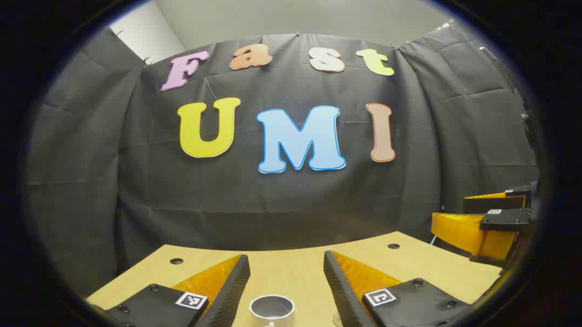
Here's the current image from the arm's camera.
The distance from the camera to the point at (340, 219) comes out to 26.4 inches.
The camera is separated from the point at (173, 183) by 24.9 inches.
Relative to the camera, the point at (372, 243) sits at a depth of 23.4 inches.
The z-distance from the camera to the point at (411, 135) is 26.4 inches.
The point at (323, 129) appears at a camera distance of 27.0 inches.
